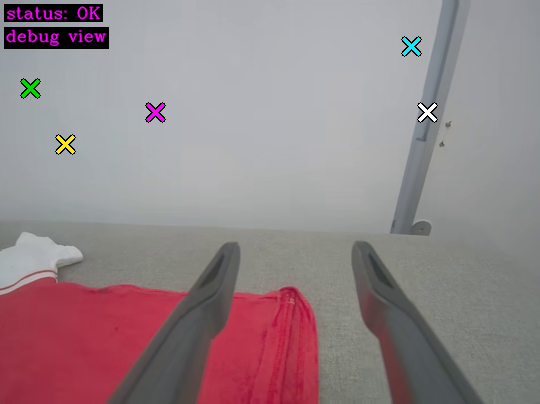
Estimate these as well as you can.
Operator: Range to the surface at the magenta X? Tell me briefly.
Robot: The surface at the magenta X is at a depth of 52.7 cm.
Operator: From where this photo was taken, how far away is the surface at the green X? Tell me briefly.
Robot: The surface at the green X appears at a camera distance of 52.2 cm.
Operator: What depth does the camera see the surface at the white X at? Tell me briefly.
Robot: Measured from the camera, the surface at the white X is 49.5 cm away.
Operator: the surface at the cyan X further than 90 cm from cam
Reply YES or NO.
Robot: NO
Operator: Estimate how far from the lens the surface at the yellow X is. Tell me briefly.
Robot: From the lens, the surface at the yellow X is about 57.6 cm away.
